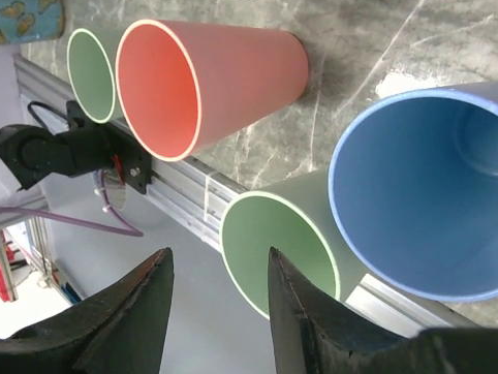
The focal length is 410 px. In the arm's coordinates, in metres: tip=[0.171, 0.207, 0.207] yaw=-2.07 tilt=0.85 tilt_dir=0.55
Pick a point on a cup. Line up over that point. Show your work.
Cup: pixel (442, 174)
Where the gripper would land: (324, 198)
Gap right in the image ≈ 0.022 m
Gap up in the image ≈ -0.009 m, ignoring height (the point only appears above the landing spot because of the viewpoint)
Image right, in the arm's axes = (cos(yaw), sin(yaw)) = (cos(-2.07), sin(-2.07)) = (-0.479, -0.878)
Image up, in the arm's axes = (-sin(yaw), cos(yaw)) = (0.878, -0.479)
Move = gap right × image right + gap up × image up = 0.022 × (-0.479, -0.878) + (-0.009) × (0.878, -0.479) = (-0.018, -0.015) m
Goal = tip + move = (0.171, 0.207) + (-0.018, -0.015) = (0.153, 0.192) m
Distance to move = √((-0.018)² + (-0.015)²) = 0.023 m
Lined up before moving (within 0.02 m)? 0.023 ≥ 0.02, so no
